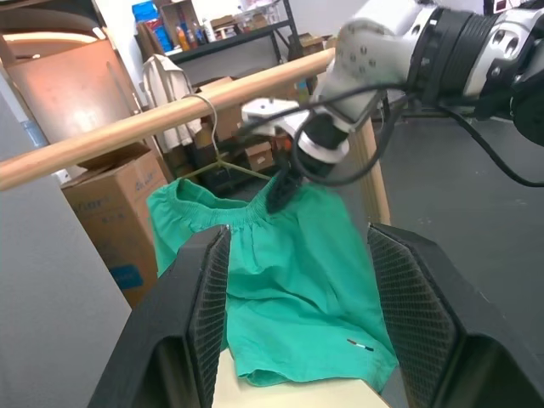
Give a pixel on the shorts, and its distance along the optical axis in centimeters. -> x=280, y=281, 40.4 cm
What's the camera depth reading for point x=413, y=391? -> Depth: 7.6 cm.
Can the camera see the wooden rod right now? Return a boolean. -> true
